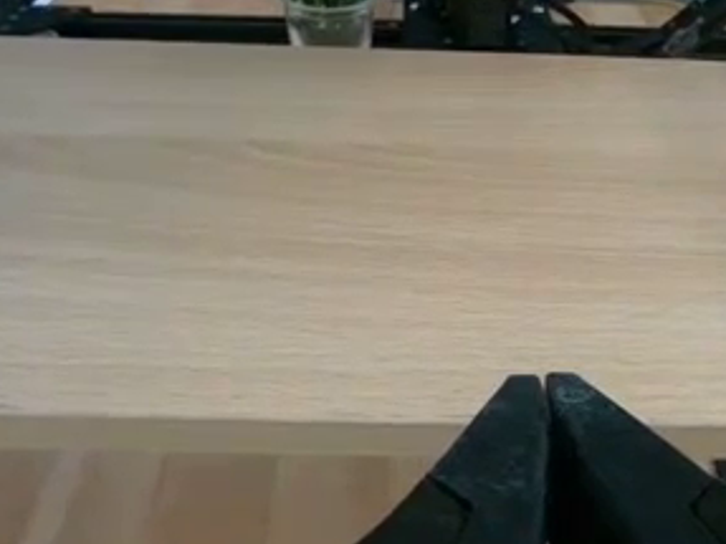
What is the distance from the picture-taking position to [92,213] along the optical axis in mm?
243

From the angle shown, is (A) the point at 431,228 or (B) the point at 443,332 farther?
(A) the point at 431,228

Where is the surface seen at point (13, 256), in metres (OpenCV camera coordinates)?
(-0.092, -0.004, 0.227)

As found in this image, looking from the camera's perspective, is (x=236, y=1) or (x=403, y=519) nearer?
(x=403, y=519)

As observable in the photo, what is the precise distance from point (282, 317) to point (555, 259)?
77mm

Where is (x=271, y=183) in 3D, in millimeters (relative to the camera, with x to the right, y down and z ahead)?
(-27, -27, 255)

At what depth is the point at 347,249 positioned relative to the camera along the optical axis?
22.9 cm

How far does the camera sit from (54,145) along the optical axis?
0.274 m

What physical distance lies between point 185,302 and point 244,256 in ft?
0.073

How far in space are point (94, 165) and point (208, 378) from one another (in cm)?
10.5

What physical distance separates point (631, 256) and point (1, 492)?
0.271 metres

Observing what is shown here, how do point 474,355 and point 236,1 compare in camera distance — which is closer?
point 474,355

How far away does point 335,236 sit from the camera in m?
0.233

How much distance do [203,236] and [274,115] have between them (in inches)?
2.91

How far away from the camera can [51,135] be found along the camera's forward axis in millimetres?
278

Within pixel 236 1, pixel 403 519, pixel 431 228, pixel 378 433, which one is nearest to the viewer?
pixel 403 519

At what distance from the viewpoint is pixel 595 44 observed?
2.194 ft

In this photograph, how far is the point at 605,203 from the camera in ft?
0.806

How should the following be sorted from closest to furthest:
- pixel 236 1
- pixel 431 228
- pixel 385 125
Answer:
pixel 431 228 < pixel 385 125 < pixel 236 1

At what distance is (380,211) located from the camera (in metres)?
0.244

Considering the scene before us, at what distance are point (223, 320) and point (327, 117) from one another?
0.108 metres

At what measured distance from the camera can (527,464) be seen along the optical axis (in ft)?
0.251

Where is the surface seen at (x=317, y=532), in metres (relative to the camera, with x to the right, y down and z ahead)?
(-0.017, 0.104, 0.328)
